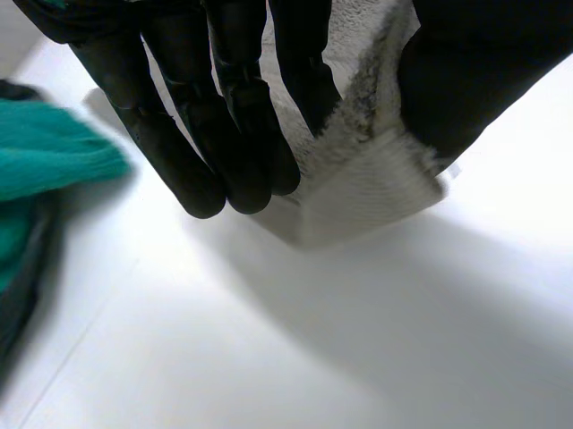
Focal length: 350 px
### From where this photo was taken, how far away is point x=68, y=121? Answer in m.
Around 0.300 metres.

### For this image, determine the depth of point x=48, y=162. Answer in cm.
Estimated at 22.9 centimetres.

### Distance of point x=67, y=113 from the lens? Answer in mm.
It's 307 millimetres away.

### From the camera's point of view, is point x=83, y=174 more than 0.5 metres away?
No.

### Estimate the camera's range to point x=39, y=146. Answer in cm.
26.4 centimetres or so.

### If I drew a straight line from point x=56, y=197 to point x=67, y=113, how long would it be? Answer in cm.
Just about 8.6 centimetres.

